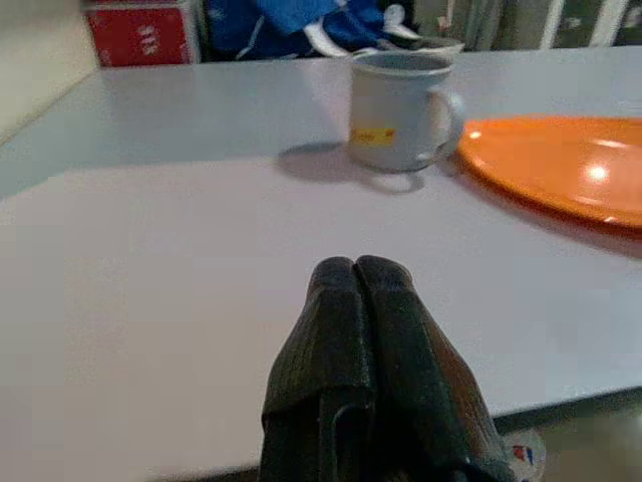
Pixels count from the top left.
Could you estimate how far the surface at (x=318, y=19) is from the camera? Use mm. A rough figure will do.
approx. 765 mm
the depth at the surface at (x=27, y=401)? Use mm. A rough figure will do.
approx. 158 mm
What's the range from the camera to the surface at (x=250, y=267)? Use mm. A rough figure will do.
approx. 227 mm
If I'm looking through this camera, how far away is the surface at (x=542, y=274)? Use mm. A rough figure will do.
approx. 221 mm
If I drew a straight line from the surface at (x=228, y=332) to the surface at (x=191, y=249), how long would it be? Use mm. A rough figure will do.
approx. 73 mm
